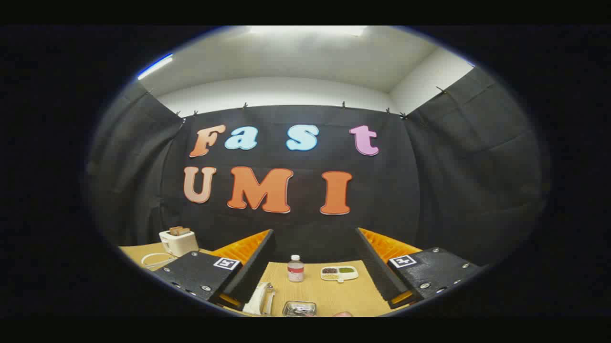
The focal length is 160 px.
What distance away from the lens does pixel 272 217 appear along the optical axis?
2.417 feet

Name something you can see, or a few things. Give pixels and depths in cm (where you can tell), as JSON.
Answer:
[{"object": "white cap", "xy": [295, 258], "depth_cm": 50.6}, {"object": "light wooden counter", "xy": [330, 296]}, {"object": "shallow metallic container", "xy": [300, 308]}]

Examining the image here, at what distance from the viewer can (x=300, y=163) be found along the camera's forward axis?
808 millimetres

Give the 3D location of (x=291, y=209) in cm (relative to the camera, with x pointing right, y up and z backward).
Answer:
(-9.1, -17.9, -75.1)

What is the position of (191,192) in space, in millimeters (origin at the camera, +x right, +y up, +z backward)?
(-716, -104, -746)

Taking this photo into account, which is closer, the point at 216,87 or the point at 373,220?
the point at 373,220

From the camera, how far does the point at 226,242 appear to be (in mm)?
686

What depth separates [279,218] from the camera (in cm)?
73.7

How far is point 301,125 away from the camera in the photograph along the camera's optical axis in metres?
0.865

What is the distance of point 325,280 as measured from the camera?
555 millimetres

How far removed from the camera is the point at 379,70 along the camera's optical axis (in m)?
1.220

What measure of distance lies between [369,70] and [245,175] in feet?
5.814

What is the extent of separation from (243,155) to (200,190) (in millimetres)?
360

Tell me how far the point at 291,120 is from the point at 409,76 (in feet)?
5.217

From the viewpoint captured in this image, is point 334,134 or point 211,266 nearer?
point 211,266

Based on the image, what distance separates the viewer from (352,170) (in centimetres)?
81.3

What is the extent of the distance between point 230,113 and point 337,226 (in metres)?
1.054

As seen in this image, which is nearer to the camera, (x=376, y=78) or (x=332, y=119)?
(x=332, y=119)
